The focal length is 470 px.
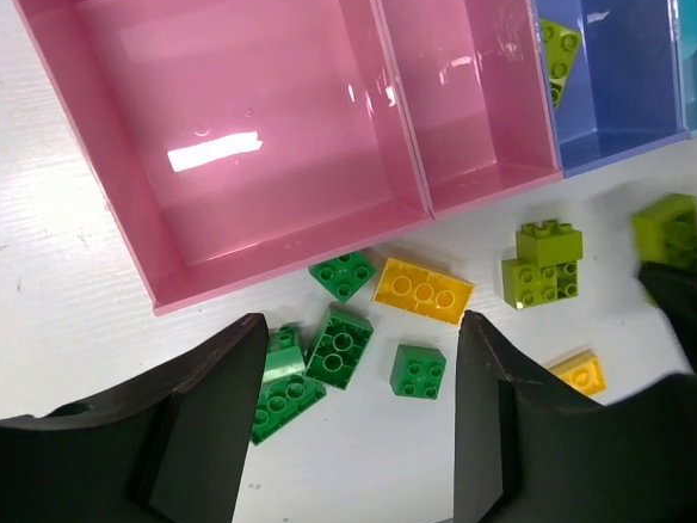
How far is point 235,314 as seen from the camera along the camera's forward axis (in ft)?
1.04

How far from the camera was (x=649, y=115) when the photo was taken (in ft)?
0.88

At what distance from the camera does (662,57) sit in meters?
0.25

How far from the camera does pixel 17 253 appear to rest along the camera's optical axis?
289 mm

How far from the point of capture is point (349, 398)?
13.47 inches

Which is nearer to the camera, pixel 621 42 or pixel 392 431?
pixel 621 42

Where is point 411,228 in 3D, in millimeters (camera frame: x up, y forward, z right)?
(17, 241, 32)

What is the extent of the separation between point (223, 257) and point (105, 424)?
238 mm

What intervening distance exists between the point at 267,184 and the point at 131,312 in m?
0.12

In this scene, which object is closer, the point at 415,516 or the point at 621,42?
the point at 621,42

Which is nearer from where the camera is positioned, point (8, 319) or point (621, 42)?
point (621, 42)

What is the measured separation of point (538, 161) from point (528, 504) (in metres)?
0.23

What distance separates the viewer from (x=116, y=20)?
0.868 feet

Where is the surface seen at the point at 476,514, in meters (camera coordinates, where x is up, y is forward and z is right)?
(-0.055, 0.099, 0.028)

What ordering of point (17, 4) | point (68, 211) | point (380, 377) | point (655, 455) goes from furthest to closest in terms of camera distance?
point (380, 377), point (68, 211), point (17, 4), point (655, 455)

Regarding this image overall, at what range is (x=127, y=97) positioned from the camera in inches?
10.82

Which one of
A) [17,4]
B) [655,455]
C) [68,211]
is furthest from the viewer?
[68,211]

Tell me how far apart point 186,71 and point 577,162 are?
227 mm

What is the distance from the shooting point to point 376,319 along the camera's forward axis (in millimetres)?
331

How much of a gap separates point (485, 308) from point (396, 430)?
115 millimetres

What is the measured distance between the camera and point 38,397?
312 mm

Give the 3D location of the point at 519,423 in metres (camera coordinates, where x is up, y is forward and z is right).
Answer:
(-0.025, 0.070, 0.026)

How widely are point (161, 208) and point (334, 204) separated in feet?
0.35
